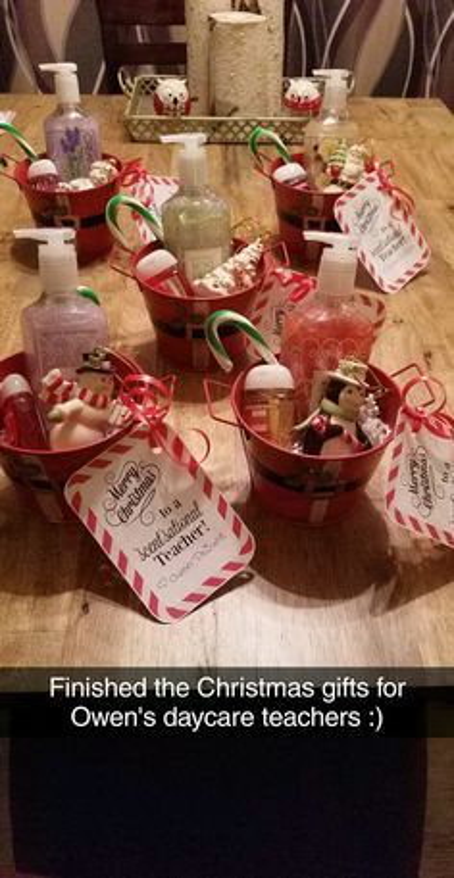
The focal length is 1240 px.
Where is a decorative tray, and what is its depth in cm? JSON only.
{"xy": [206, 123], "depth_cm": 170.8}
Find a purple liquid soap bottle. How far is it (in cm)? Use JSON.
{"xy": [58, 310], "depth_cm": 99.7}
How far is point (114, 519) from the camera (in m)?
0.917
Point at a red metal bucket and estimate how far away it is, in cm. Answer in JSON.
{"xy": [308, 471], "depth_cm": 91.1}
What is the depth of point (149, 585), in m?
0.911
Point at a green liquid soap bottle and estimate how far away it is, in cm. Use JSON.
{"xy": [195, 214], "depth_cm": 112.9}
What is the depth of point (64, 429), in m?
0.922
